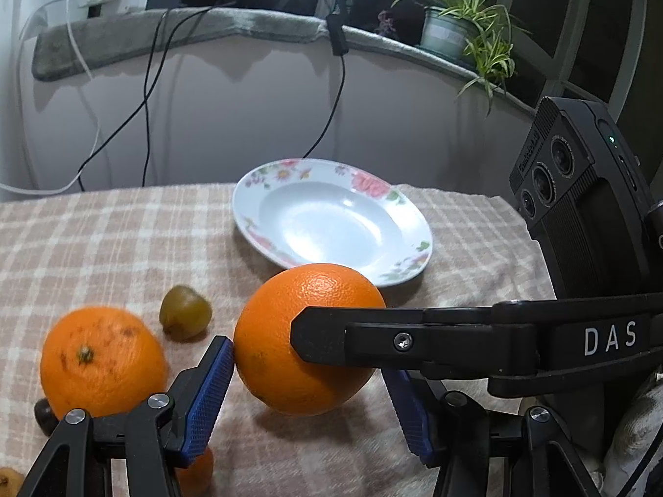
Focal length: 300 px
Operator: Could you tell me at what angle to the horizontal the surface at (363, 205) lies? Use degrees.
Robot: 25
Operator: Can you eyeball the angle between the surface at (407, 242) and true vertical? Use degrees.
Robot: 56
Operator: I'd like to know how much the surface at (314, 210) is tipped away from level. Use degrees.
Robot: 9
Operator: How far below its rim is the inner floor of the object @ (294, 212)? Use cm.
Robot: 3
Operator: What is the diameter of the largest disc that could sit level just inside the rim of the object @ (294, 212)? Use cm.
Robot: 16
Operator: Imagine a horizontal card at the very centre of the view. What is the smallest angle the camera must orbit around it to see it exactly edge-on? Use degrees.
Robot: 39
